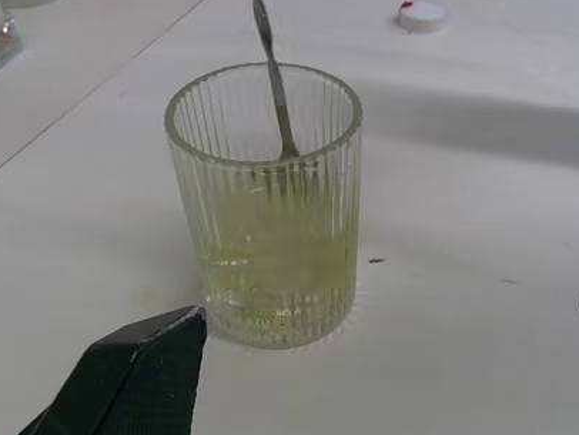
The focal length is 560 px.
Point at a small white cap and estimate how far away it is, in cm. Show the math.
Pixel: (422, 16)
Edges: (397, 16), (445, 16)
Apparent size = 445 - 397 = 48 px
Real size ≈ 3.9 cm
Depth = focal length * real size / apparent size = 560 * 3.9 / 48 = 45.5 cm
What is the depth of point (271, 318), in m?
0.21
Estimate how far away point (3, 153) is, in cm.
33.9
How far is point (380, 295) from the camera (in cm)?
26.2
